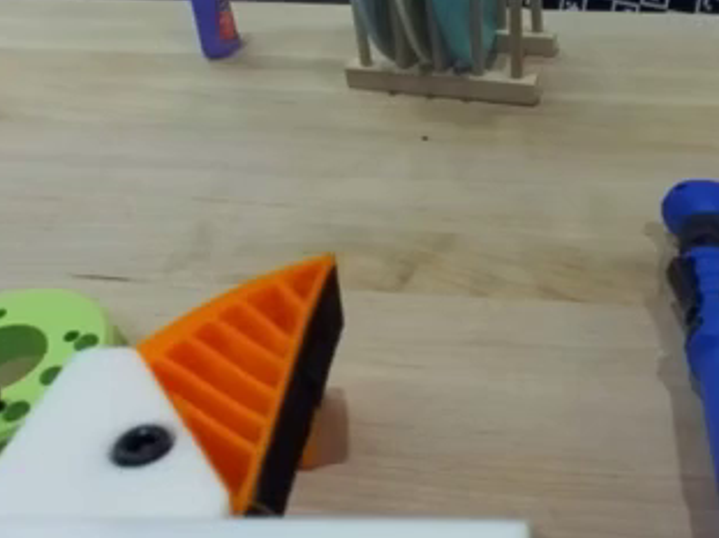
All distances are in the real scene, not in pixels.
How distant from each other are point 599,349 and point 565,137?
17.4 centimetres

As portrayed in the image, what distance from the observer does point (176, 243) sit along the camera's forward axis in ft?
1.533

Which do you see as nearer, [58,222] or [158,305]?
[158,305]

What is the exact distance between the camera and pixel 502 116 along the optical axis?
523mm

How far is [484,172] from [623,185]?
0.263 ft

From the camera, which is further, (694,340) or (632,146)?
(632,146)

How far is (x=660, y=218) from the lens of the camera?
432 mm

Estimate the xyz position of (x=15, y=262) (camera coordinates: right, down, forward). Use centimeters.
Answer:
(-17.2, -0.5, 47.2)

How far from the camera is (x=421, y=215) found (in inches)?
18.06

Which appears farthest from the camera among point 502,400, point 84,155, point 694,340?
point 84,155

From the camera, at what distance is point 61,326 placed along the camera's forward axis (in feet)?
1.315

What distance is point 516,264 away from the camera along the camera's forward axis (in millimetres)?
421

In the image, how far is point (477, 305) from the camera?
403 mm

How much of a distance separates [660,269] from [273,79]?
0.305 m

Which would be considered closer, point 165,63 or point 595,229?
point 595,229

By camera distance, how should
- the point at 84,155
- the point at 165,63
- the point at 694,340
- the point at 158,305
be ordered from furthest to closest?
the point at 165,63 > the point at 84,155 > the point at 158,305 > the point at 694,340

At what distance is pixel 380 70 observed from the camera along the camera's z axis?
1.815 feet

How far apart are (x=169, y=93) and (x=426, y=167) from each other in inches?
7.81

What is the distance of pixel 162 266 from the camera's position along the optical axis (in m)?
0.454

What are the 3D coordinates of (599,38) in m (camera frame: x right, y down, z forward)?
(0.173, -0.168, 0.588)

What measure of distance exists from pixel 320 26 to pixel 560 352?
1.208 feet

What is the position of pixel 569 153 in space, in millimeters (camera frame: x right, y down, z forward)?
(124, -68, 487)

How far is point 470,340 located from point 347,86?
249 millimetres
